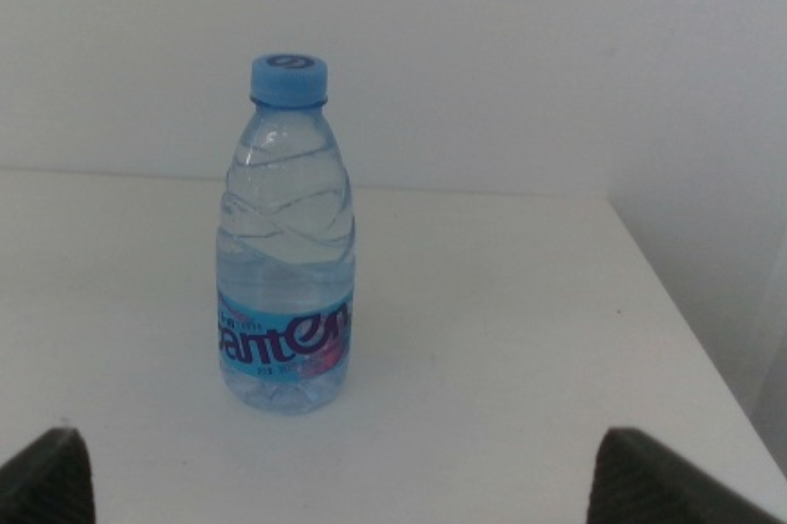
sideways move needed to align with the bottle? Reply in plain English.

It comes to 1.3 cm to the left.

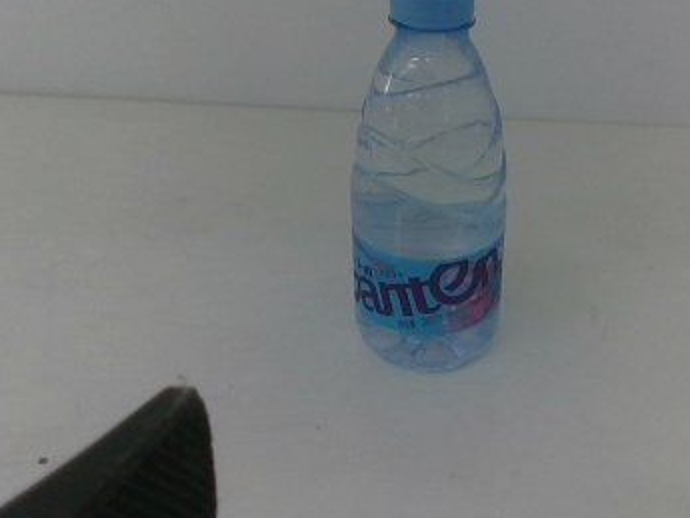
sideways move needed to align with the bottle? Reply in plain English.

It comes to 1.3 cm to the left.

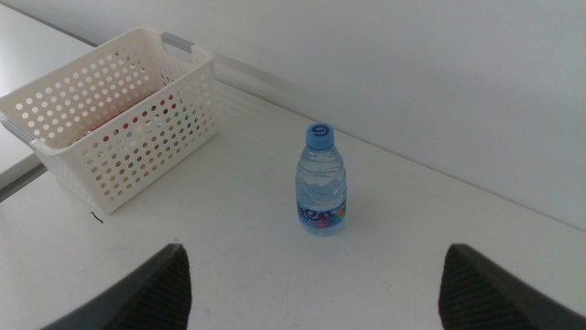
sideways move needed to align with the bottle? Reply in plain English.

It comes to 2.3 cm to the right.

